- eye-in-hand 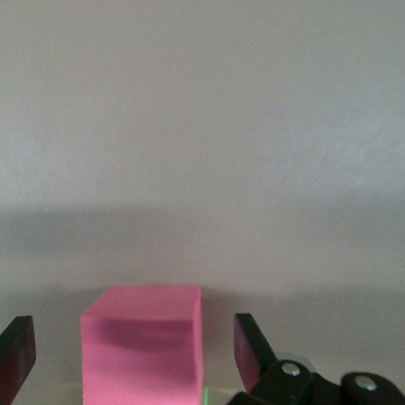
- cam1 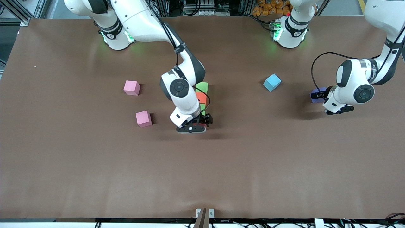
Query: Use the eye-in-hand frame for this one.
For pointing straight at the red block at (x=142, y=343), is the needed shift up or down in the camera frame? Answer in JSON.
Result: {"result": "down"}
